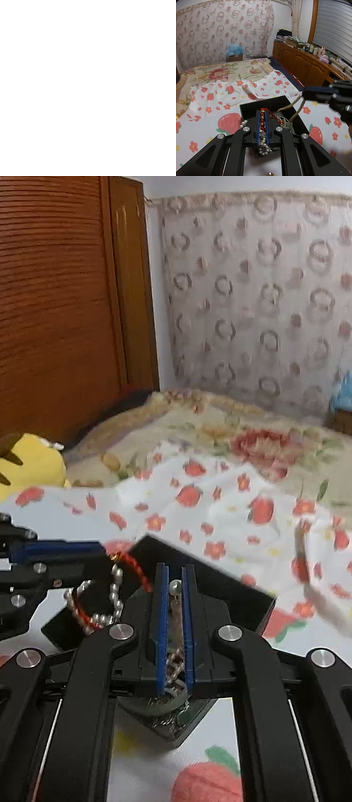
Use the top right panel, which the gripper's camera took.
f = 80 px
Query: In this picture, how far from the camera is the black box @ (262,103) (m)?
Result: 0.210
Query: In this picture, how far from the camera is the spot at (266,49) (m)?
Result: 1.933
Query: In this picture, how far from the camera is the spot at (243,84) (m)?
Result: 0.660
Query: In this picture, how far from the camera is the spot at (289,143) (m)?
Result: 0.056
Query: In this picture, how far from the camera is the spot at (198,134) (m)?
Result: 0.153
